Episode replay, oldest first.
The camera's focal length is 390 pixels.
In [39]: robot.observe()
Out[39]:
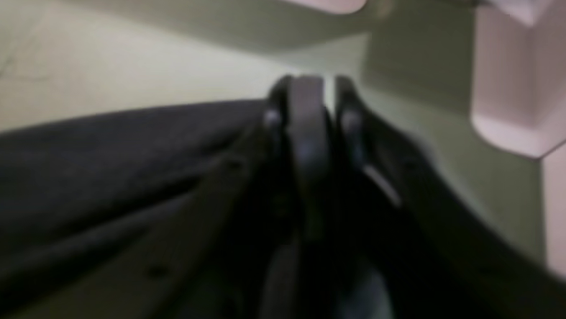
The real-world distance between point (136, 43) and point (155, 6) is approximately 43 millimeters.
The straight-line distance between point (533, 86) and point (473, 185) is 124 millimeters.
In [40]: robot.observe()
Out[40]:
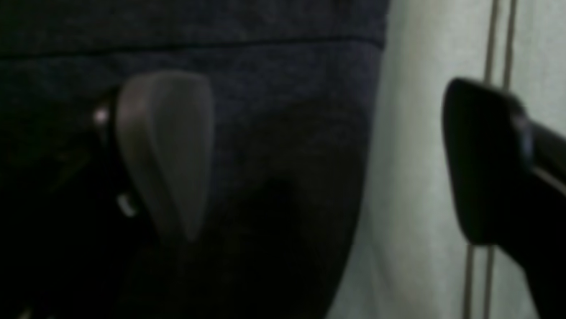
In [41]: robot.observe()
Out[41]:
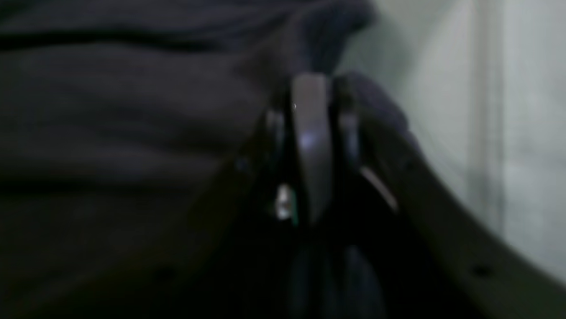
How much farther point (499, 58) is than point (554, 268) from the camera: 25 millimeters.
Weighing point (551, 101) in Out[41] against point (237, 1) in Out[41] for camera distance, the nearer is point (551, 101) in Out[41].
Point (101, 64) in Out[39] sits 336 millimeters from the camera.
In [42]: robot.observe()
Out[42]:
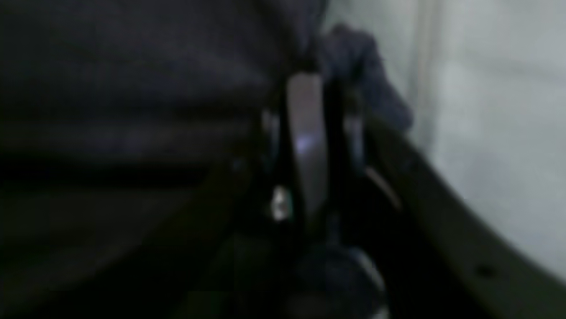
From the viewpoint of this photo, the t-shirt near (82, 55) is 170 millimeters away.
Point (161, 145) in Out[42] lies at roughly 159 millimeters from the camera.
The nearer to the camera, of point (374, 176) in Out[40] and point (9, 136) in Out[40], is point (9, 136) in Out[40].
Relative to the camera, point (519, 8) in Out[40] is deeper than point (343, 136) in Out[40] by 22 millimeters.
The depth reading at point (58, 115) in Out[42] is 167 millimeters.
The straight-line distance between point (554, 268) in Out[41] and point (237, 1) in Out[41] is 185 millimeters.
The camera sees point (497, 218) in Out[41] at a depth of 155 millimeters.
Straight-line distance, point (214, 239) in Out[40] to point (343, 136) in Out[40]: 57 millimeters.
